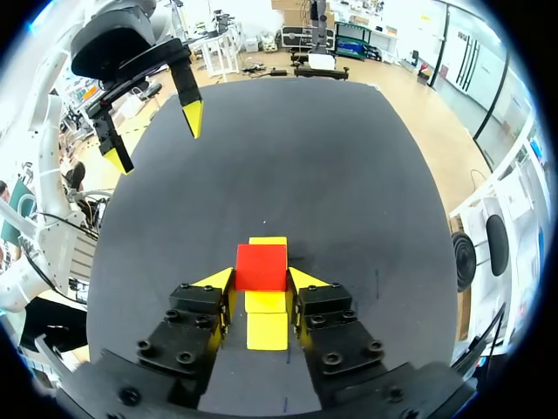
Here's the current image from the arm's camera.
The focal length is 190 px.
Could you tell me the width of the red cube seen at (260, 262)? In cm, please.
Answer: 3.2
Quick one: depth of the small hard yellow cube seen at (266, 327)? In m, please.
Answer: 0.112
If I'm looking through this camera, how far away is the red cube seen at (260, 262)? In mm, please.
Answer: 114
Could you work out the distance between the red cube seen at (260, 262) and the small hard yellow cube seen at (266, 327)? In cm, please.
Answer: 5.3
